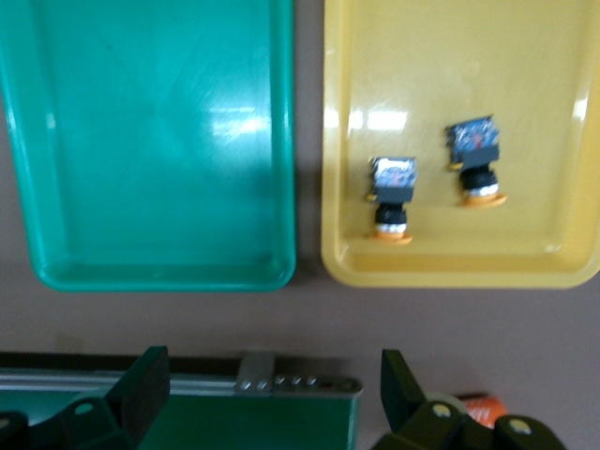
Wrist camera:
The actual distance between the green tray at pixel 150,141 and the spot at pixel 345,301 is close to 248 millimeters.
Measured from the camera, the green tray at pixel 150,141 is 343 millimeters away.
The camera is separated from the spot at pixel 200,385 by 331 millimeters.
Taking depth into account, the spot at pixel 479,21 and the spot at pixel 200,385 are 411 millimeters apart.
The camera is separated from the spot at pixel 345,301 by 373 millimeters.
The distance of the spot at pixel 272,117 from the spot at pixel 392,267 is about 182 millimeters.
